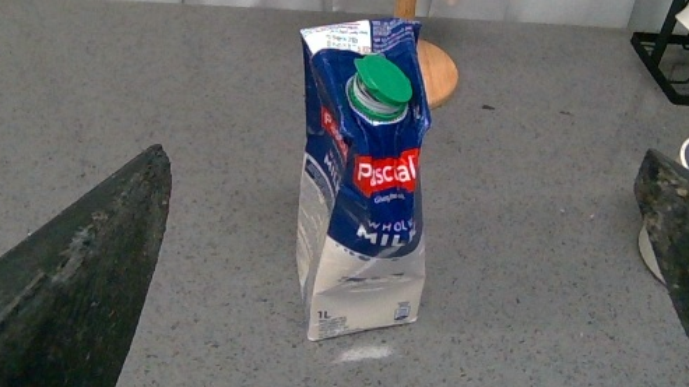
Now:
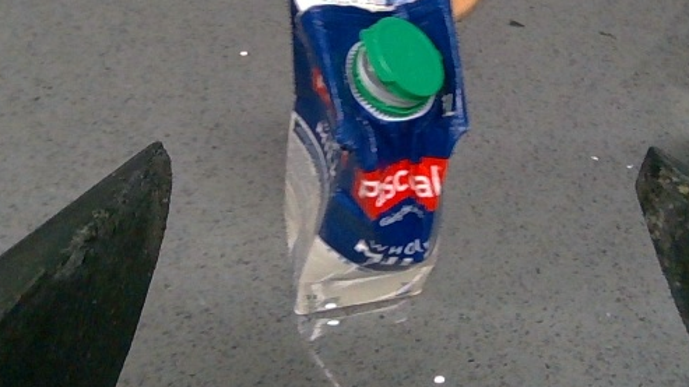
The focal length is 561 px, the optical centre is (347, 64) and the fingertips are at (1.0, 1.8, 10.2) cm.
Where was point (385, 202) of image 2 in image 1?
[377, 184]
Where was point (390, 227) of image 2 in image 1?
[381, 205]
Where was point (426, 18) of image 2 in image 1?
[399, 58]
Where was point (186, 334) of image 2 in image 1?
[213, 359]
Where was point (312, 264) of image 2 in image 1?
[323, 269]
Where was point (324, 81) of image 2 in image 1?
[331, 108]
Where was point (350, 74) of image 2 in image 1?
[348, 95]
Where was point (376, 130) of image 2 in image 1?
[368, 131]
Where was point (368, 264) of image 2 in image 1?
[367, 249]
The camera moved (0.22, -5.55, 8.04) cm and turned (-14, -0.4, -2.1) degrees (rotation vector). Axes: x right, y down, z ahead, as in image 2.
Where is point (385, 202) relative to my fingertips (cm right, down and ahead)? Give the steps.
Match in image 1: (377, 184)
Lens distortion: small
With the camera's turn undone = (377, 184) rotated by (14, 0.4, 2.1) degrees = (378, 46)
Parallax in y = 46 - 202 = -156 px
Pixels from centre = 46 - 64 = -18 px
Depth = (focal length × move down - pixels from centre × move ahead) / parallax = (561 × (-5.55) - (-18) × 8.04) / (-156) = (-3113.55 - (-144.72)) / (-156) = -2968.83 / (-156) = 19.0 cm
Right of the camera = (x - centre x) × depth / focal length = (385 - 347) × 19.0 / 561 = 1.3 cm
Down from the camera = (y - centre y) × depth / focal length = (202 - 64) × 19.0 / 561 = 4.7 cm
From the fingertips = (right, down, depth) - fingertips = (1.3, 4.7, 19.0) - (1.0, 1.8, 10.2) = (0.3, 2.9, 8.8) cm
If I closed now, would that point be between the fingertips? no
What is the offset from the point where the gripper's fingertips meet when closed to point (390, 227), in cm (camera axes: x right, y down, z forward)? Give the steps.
Match in image 1: (381, 205)
Lens distortion: small
With the camera's turn undone = (381, 205) rotated by (14, 0.4, 2.1) degrees = (381, 66)
Parallax in y = 66 - 227 = -161 px
Pixels from centre = 66 - 64 = 2 px
Depth = (focal length × move down - pixels from centre × move ahead) / parallax = (561 × (-5.55) - 2 × 8.04) / (-161) = (-3113.55 - 16.08) / (-161) = -3129.63 / (-161) = 19.4 cm
Right of the camera = (x - centre x) × depth / focal length = (390 - 347) × 19.4 / 561 = 1.5 cm
Down from the camera = (y - centre y) × depth / focal length = (227 - 64) × 19.4 / 561 = 5.6 cm
From the fingertips = (right, down, depth) - fingertips = (1.5, 5.6, 19.4) - (1.0, 1.8, 10.2) = (0.5, 3.8, 9.2) cm
If I closed now, would that point be between the fingertips? no
